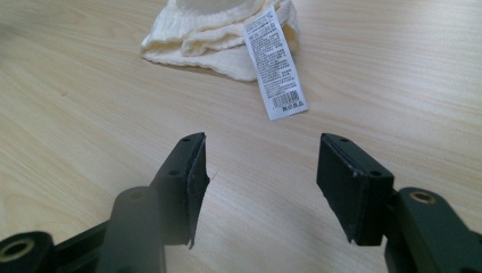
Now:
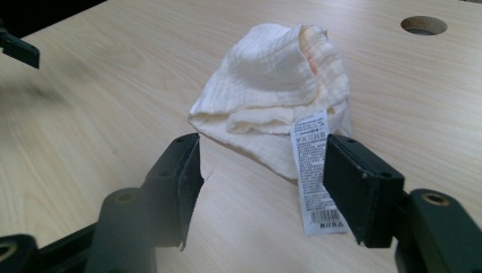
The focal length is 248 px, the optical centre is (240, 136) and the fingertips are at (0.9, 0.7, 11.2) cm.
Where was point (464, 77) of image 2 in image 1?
out of view
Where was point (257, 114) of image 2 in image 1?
[210, 32]
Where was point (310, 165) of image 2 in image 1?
[265, 55]
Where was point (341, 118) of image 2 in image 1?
[288, 10]
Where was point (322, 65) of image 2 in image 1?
out of view
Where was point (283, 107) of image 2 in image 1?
[234, 23]
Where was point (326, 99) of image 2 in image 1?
[272, 0]
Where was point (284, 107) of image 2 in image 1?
[235, 23]
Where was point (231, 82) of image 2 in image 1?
[181, 15]
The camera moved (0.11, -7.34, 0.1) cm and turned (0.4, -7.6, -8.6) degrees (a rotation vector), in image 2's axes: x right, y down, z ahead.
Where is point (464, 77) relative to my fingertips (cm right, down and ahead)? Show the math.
Same point in image 1: out of view, so can't triangulate
Depth by eye ≈ 24.1 cm
Right of the camera ≈ 22.0 cm
Down from the camera ≈ -5.7 cm
Offset = (right, down, depth) - fingertips = (22.0, -5.7, 24.1) - (0.9, 0.7, 11.2) = (21.1, -6.4, 12.9) cm
If I closed now, would that point be between the fingertips? no
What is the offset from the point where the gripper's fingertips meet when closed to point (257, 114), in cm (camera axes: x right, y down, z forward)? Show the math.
Same point in image 1: (210, 32)
Lens distortion: small
Corrected for the turn = (210, 32) rotated by (-0.4, 7.6, 8.6) degrees = (259, 34)
Shift in y = 34 - 114 = -80 px
Pixels from centre = 34 - 136 = -102 px
Depth = (focal length · move down - pixels from centre · move ahead) / shift = (248 · (-7.34) - (-102) · 0.1) / (-80) = (-1820.32 - (-10.2)) / (-80) = -1810.12 / (-80) = 22.6 cm
Right of the camera = (x - centre x) · depth / focal length = (257 - 240) · 22.6 / 248 = 1.5 cm
Down from the camera = (y - centre y) · depth / focal length = (114 - 136) · 22.6 / 248 = -2.0 cm
Offset = (right, down, depth) - fingertips = (1.5, -2.0, 22.6) - (0.9, 0.7, 11.2) = (0.6, -2.7, 11.4) cm
If I closed now, would that point be between the fingertips? no
